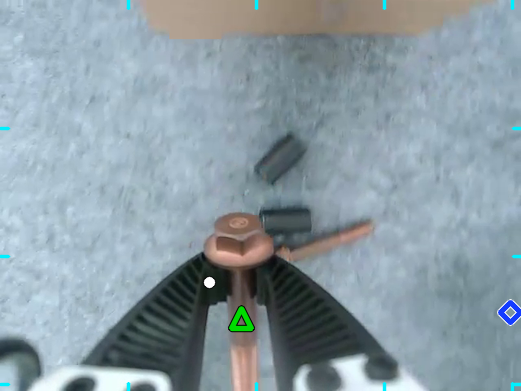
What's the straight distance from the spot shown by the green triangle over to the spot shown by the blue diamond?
28.2 cm or so.
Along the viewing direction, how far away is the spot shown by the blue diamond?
Close to 29.7 cm.
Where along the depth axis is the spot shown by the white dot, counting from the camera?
Around 11.0 cm.
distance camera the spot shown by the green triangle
11.6 cm or so.
